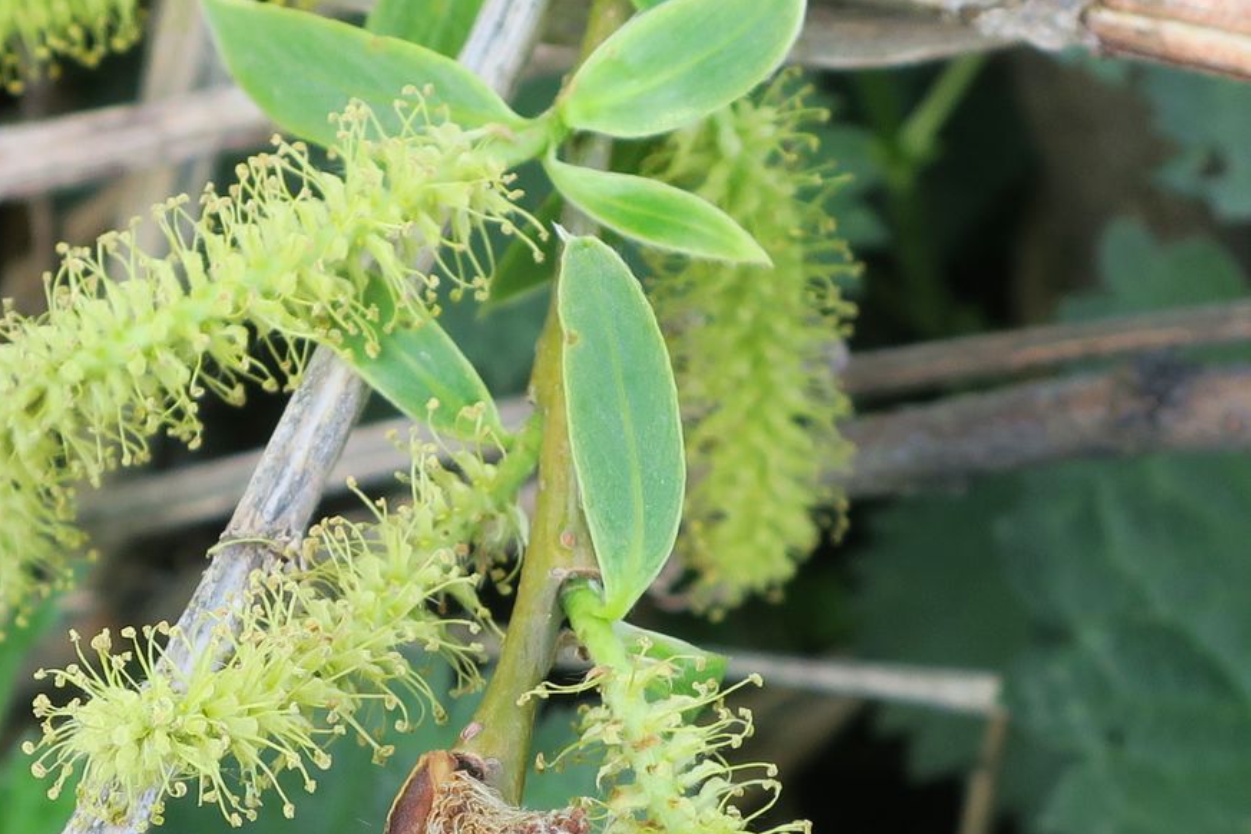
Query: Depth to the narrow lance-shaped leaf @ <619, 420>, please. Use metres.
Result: 0.158
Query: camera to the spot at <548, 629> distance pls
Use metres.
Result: 0.159
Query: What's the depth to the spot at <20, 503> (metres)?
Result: 0.165
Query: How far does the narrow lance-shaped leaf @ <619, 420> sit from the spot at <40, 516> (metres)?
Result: 0.035
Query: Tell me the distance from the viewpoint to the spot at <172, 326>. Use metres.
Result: 0.155
